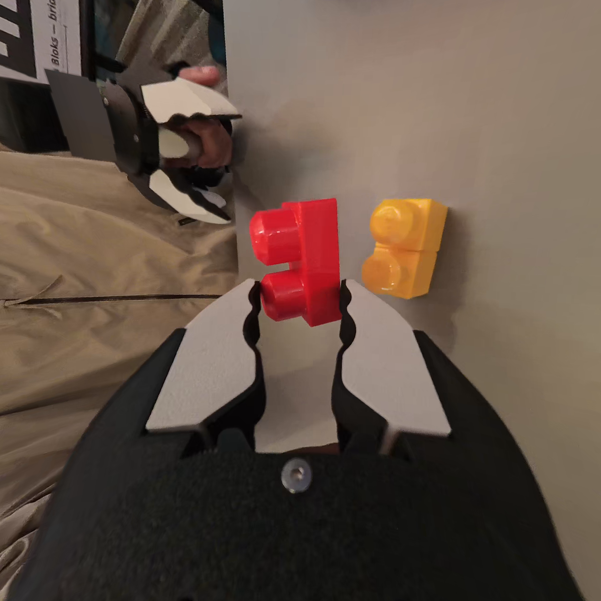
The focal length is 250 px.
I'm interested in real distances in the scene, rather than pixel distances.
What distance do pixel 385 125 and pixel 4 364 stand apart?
1.509ft

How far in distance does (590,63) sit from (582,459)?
214 millimetres

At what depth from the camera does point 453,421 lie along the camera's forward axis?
0.063 m

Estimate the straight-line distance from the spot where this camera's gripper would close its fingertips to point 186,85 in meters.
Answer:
0.183

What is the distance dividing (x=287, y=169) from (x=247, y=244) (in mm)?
113

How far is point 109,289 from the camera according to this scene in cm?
35.2

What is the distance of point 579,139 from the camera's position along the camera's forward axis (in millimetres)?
132

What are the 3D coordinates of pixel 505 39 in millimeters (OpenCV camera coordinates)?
(119, -150, 146)

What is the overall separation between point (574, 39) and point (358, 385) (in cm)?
20.7

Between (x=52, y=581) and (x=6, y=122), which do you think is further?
(x=6, y=122)

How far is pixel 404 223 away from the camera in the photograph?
144 mm

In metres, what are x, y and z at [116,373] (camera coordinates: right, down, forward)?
(-0.259, 0.103, 0.355)

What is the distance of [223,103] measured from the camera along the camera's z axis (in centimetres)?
19.2

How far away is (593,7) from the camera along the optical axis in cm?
12.3

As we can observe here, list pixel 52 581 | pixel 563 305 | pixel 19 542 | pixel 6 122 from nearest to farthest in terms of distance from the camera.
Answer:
pixel 52 581
pixel 563 305
pixel 6 122
pixel 19 542

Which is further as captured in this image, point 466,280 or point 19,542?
point 19,542

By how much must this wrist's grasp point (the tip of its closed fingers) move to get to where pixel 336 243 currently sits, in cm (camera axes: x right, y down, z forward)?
(1.8, -1.8, -2.1)

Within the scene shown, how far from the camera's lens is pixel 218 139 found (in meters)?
0.271

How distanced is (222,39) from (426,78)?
1.648 metres

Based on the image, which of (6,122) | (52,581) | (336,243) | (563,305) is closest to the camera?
(52,581)

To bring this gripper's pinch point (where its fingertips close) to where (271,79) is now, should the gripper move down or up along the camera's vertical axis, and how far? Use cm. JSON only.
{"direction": "up", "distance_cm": 22.9}

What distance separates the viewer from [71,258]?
33.1cm

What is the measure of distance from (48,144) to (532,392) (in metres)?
0.393

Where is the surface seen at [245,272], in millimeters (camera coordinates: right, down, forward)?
(-77, -40, 354)

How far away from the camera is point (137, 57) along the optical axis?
2420 millimetres

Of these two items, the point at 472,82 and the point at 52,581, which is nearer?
the point at 52,581

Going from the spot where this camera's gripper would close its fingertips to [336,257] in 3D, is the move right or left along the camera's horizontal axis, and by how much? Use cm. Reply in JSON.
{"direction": "right", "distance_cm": 1.9}
